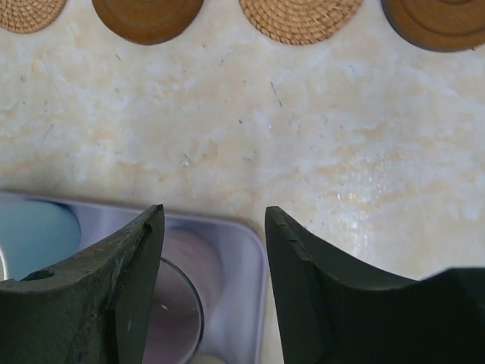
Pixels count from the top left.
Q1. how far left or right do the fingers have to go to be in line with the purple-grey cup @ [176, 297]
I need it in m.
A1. That's 0.039m to the left.

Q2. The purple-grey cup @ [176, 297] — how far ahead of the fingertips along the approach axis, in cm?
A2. 2.2cm along the approach axis.

